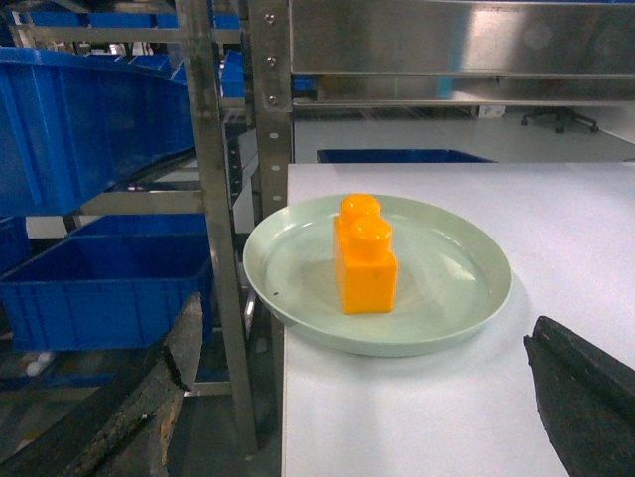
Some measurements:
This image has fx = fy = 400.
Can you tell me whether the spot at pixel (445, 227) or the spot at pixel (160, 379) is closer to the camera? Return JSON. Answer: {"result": "spot at pixel (160, 379)"}
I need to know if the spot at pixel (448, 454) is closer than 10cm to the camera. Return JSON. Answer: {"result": false}
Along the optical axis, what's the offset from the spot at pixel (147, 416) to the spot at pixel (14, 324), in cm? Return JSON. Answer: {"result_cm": 75.3}
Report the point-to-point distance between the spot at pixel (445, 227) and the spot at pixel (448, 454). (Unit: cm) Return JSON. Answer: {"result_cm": 18.9}
